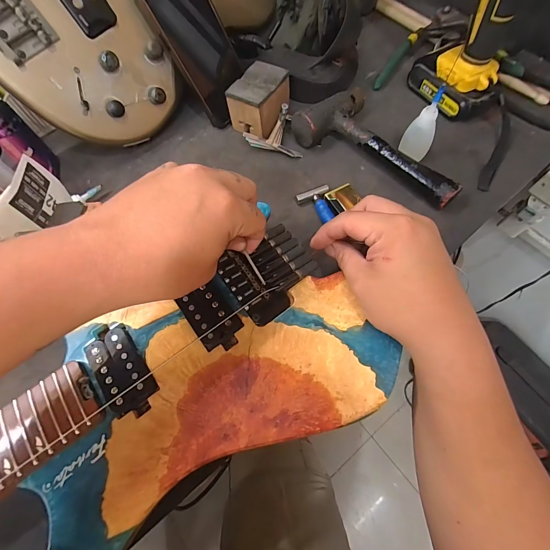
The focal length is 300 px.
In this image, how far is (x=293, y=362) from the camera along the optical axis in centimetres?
24.4

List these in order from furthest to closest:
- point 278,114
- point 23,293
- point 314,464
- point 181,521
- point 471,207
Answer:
point 181,521, point 314,464, point 278,114, point 471,207, point 23,293

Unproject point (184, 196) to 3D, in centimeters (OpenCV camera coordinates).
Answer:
(-5.6, -4.9, 18.4)

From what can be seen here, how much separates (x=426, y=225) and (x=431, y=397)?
135 millimetres

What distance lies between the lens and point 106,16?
316mm

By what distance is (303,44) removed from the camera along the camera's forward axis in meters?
0.428

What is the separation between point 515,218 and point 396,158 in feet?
1.104

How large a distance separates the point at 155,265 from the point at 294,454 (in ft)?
1.373

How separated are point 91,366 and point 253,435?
14.5cm

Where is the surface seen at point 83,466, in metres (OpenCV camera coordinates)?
(-0.142, 0.142, 0.220)

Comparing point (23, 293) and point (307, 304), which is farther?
point (307, 304)

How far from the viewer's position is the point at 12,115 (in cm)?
33.0

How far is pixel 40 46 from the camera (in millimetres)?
298

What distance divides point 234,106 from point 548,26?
43.8 centimetres

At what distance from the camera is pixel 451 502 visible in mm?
247

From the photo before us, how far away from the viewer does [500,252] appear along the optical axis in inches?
26.28

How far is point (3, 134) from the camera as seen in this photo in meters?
0.316

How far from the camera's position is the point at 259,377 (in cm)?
24.1

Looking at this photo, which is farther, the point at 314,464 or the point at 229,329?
the point at 314,464

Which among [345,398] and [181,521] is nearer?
[345,398]

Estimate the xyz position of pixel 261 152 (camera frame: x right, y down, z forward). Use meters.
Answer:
(-0.018, -0.163, 0.394)

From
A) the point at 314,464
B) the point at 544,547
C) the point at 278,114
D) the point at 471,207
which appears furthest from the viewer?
the point at 314,464

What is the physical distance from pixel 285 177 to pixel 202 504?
0.944m
